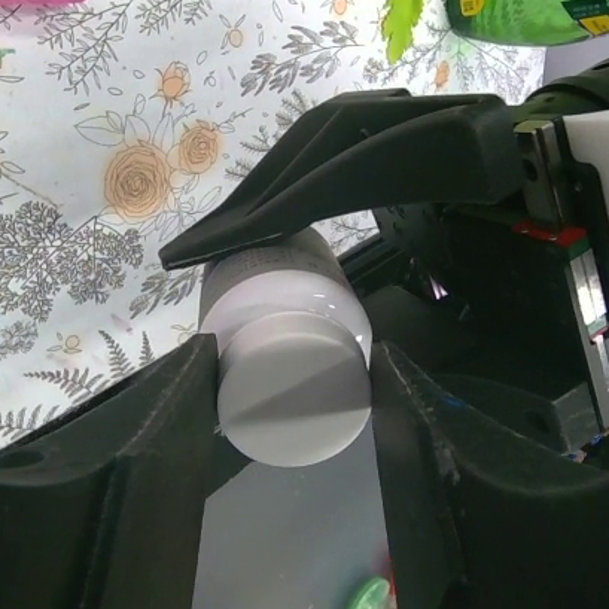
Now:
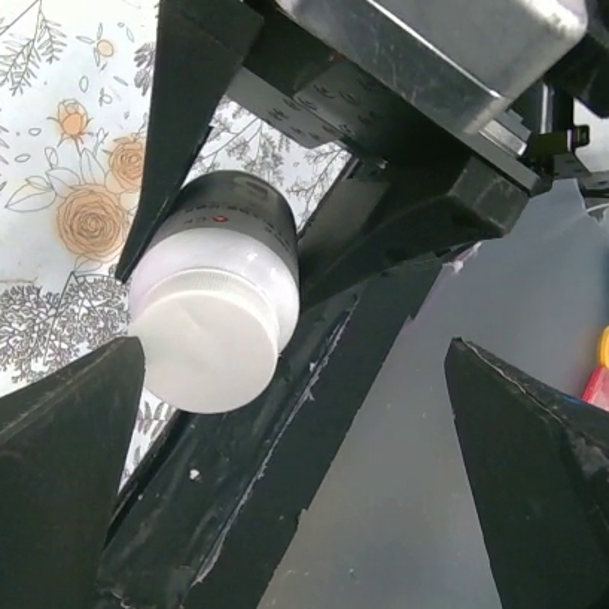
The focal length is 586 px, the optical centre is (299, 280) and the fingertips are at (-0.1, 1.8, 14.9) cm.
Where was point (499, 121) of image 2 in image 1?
[608, 353]
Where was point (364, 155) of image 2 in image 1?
[442, 284]
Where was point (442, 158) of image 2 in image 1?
[545, 362]
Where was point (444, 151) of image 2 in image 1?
[553, 359]
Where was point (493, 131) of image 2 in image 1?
[604, 362]
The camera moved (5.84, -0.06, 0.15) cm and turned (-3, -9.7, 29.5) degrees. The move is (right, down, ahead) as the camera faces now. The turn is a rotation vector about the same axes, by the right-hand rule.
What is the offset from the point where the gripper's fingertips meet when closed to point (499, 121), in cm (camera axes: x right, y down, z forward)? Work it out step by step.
In image 1: (608, 353)
Lens distortion: small
Corrected for the turn = (608, 353) rotated by (3, 9.7, -29.5) degrees = (733, 123)
Shift in x = 733 - 499 = 234 px
Pixels from centre = 733 - 299 = 434 px
Depth = (focal length * move right - pixels from centre * move ahead) / shift = (586 * 5.84 - 434 * 0.15) / 234 = (3422.24 - 65.1) / 234 = 3357.14 / 234 = 14.3 cm
Right of the camera = (x - centre x) * depth / focal length = (499 - 299) * 14.3 / 586 = 4.9 cm
Down from the camera = (y - centre y) * depth / focal length = (121 - 280) * 14.3 / 586 = -3.9 cm
From the fingertips = (right, down, depth) - fingertips = (4.9, -3.9, 14.3) - (-0.1, 1.8, 14.9) = (5.0, -5.7, -0.6) cm
Between the fingers? no
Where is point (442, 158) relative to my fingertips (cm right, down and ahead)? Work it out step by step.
In image 1: (545, 362)
Lens distortion: small
Corrected for the turn = (545, 362) rotated by (3, 9.7, -29.5) degrees = (669, 168)
Shift in x = 669 - 442 = 227 px
Pixels from centre = 669 - 299 = 370 px
Depth = (focal length * move right - pixels from centre * move ahead) / shift = (586 * 5.84 - 370 * 0.15) / 227 = (3422.24 - 55.5) / 227 = 3366.74 / 227 = 14.8 cm
Right of the camera = (x - centre x) * depth / focal length = (442 - 299) * 14.8 / 586 = 3.6 cm
Down from the camera = (y - centre y) * depth / focal length = (158 - 280) * 14.8 / 586 = -3.1 cm
From the fingertips = (right, down, depth) - fingertips = (3.6, -3.1, 14.8) - (-0.1, 1.8, 14.9) = (3.7, -4.9, -0.1) cm
Between the fingers? no
